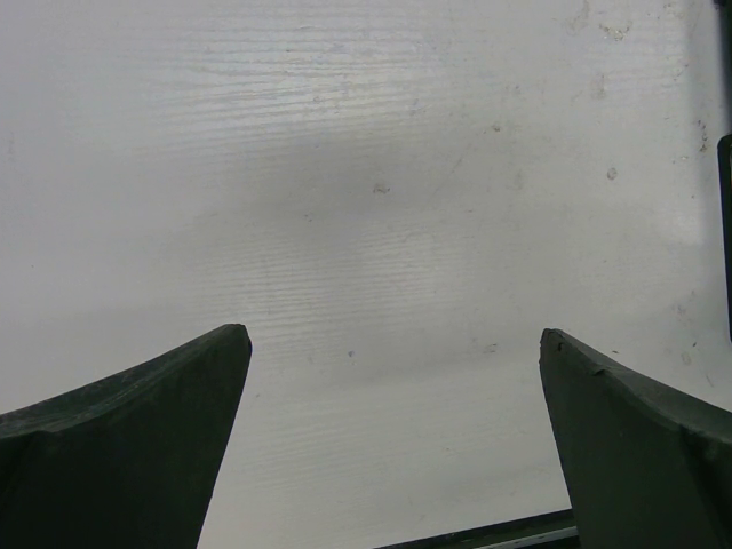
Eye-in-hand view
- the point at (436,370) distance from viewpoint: 12.0 inches.
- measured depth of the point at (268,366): 11.6 inches.
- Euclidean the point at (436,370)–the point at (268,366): 4.0 inches.
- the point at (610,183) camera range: 11.1 inches.
